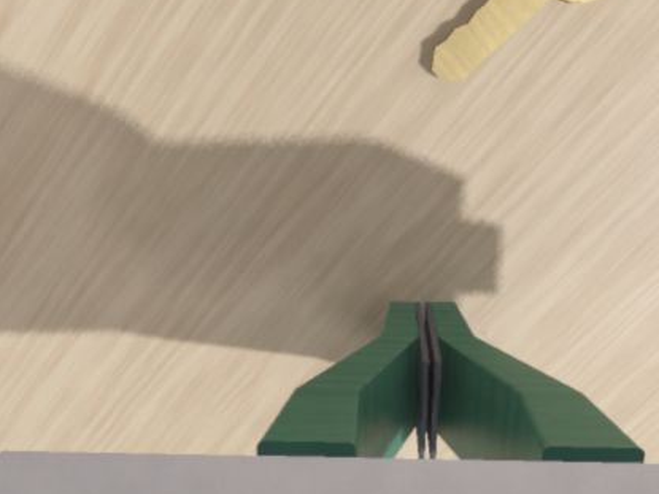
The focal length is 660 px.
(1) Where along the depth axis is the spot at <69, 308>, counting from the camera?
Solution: 14.7 cm
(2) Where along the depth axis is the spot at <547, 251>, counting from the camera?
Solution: 14.0 cm
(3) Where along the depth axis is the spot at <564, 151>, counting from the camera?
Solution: 13.4 cm
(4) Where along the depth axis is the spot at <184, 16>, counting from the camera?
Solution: 12.8 cm
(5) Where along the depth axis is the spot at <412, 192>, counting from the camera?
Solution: 13.7 cm
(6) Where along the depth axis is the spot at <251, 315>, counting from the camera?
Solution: 14.6 cm
